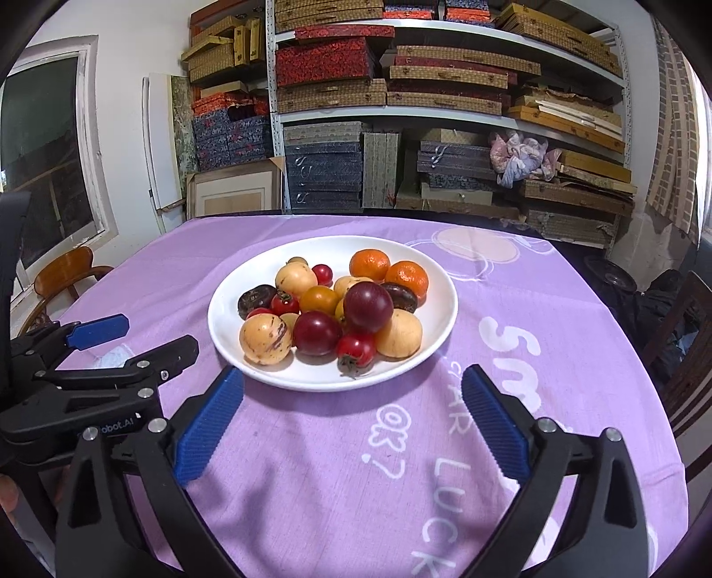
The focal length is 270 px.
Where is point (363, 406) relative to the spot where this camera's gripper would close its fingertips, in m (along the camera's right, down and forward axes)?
(0.008, 0.053, 0.074)

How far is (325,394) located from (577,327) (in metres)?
0.310

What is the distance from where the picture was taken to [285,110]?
43.21 inches

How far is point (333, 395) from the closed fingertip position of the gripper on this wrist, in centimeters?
9.7

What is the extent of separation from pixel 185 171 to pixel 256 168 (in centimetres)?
56.4

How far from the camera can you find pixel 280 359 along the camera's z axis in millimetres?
217

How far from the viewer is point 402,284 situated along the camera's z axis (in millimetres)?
276

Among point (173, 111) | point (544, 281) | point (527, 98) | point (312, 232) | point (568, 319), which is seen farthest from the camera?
point (173, 111)

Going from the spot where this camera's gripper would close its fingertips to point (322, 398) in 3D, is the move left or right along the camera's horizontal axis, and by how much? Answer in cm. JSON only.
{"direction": "left", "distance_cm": 2.5}

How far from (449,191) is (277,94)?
0.973 meters

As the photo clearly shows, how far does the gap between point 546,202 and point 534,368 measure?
3.884ft

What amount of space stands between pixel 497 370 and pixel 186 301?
382 millimetres

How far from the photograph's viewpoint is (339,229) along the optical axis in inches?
19.00

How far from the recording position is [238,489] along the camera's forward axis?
14.0 cm

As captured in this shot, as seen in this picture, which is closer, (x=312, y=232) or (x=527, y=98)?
(x=312, y=232)

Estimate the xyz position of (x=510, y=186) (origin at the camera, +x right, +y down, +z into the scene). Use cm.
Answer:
(70.3, -47.1, 99.8)

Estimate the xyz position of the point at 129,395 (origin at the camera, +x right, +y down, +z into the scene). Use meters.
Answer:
(-0.087, 0.040, 0.075)

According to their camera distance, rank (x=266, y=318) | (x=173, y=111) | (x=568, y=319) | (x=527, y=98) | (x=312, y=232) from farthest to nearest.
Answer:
(x=173, y=111), (x=527, y=98), (x=312, y=232), (x=568, y=319), (x=266, y=318)

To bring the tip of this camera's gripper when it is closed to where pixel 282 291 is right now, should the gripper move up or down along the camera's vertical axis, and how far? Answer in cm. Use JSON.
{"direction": "up", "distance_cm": 3.8}

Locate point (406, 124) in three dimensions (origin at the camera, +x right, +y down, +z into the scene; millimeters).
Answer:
(278, -854, 1176)

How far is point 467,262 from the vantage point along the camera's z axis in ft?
1.274

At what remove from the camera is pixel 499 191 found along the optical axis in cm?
111.5

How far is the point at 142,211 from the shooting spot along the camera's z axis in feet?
3.686

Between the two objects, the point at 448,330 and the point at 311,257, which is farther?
the point at 311,257

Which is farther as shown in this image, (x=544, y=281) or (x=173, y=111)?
(x=173, y=111)

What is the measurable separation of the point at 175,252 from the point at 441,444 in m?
0.579

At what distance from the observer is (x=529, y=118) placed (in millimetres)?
824
